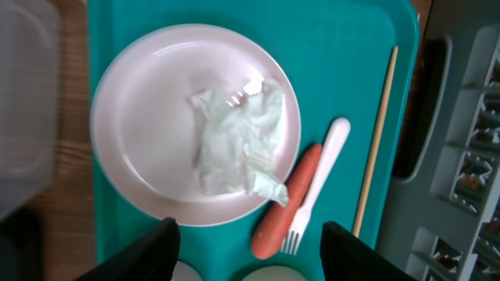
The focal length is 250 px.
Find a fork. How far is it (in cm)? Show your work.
Pixel: (339, 131)
Opposite edges: (288, 253), (344, 118)
Size in the image = sqrt((344 - 288)^2 + (253 - 118)^2) = 146 px
Physical size: about 16.8 cm
Distance = focal length * physical size / size in the image = 250 * 16.8 / 146 = 28.8 cm
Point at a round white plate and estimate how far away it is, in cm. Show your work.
Pixel: (190, 58)
Opposite edges: (195, 25), (195, 225)
Size in the image = 225 - 25 = 200 px
Physical size: about 18.5 cm
Distance = focal length * physical size / size in the image = 250 * 18.5 / 200 = 23.1 cm
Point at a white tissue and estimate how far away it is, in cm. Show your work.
Pixel: (242, 128)
Opposite edges: (200, 147), (278, 143)
Size in the image = sqrt((278 - 200)^2 + (147 - 143)^2) = 78 px
Physical size: about 7.5 cm
Distance = focal length * physical size / size in the image = 250 * 7.5 / 78 = 24.0 cm
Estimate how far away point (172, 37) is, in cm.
21.5
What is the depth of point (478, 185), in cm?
21.4
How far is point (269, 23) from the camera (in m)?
0.237
